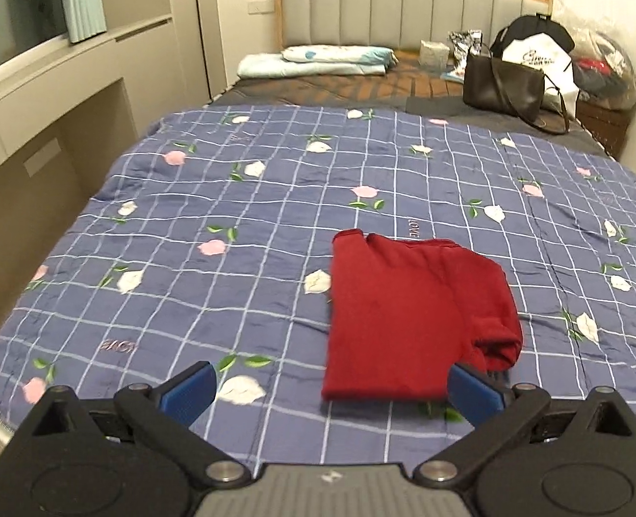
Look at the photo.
How far is point column 344, row 232 located from the checked quilt at column 230, row 242?
=> approximately 7.8 inches
How far is point column 52, row 143 located from point column 511, row 100?
=> approximately 81.5 inches
How far is point column 437, row 264 located from point column 199, row 152?
=> approximately 24.0 inches
